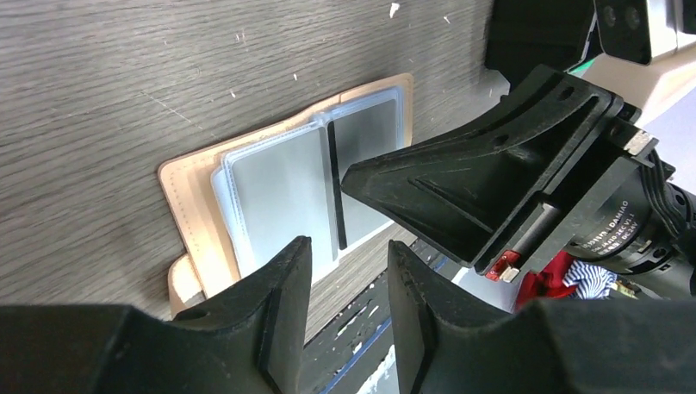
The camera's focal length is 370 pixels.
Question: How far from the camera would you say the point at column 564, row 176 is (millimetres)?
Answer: 160 millimetres

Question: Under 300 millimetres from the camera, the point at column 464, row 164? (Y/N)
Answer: Y

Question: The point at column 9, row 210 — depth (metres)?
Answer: 0.111 metres

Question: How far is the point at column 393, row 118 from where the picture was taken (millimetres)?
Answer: 227 millimetres

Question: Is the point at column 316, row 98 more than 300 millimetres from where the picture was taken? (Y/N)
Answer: N

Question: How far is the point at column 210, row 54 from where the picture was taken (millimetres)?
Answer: 142 millimetres

